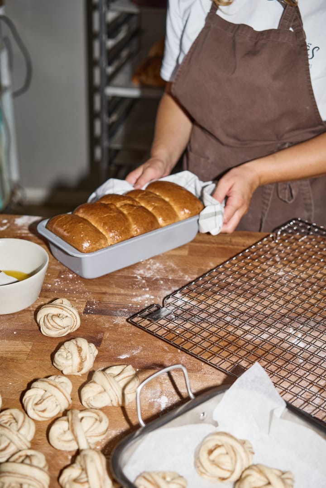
Input: Can you tell how far the metal baking tray seen at [121, 248] is from the camera in m?
Output: 1.3
Input: For the baked bread loaf seen at [124, 215] and the unbaked dough knot seen at [79, 429], which is farther from the camera?
Output: baked bread loaf
Input: So how far is the unbaked dough knot seen at [79, 429] from the baked bread loaf seen at [124, 215] in m?
Output: 0.4
